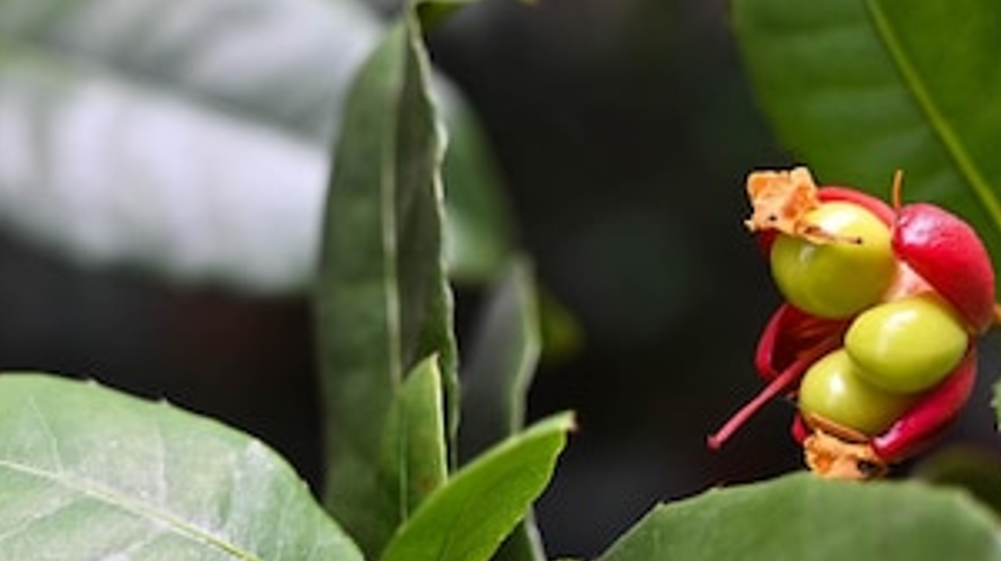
| the cluster of green berries seen at [865, 322] depth estimate (inches) | 8.4 |
| the green berry seen at [905, 345] depth from viewpoint (inches) | 8.4 |
| point [845, 445] z-depth (inches) | 8.3 |
| 3D distance between the green berry seen at [905, 345] and point [849, 1] (inches) | 1.5 |
| point [245, 482] camera depth (inches) | 8.4 |
| depth of point [849, 1] (inches) | 9.4 |
| point [268, 552] camera range (inches) | 8.3 |
